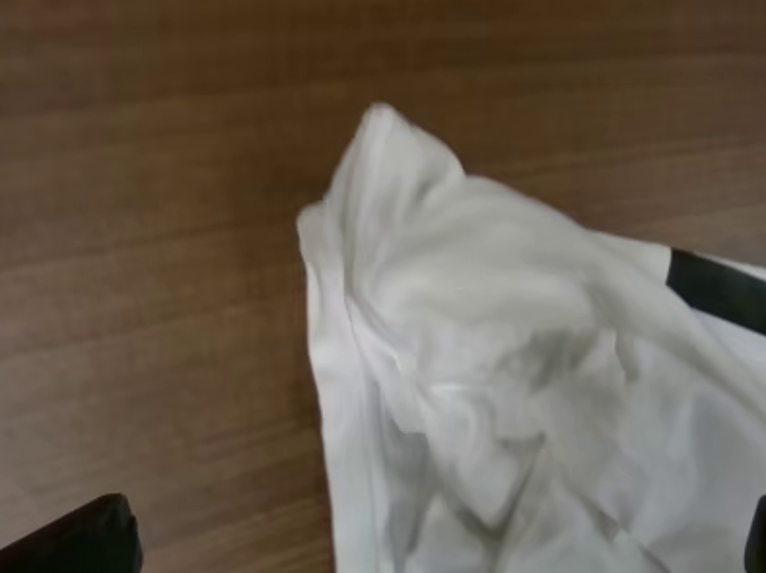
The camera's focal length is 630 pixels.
distance gripper fingertips→the label? [centimeters] Return JSON.
Answer:
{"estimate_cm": 20.8}
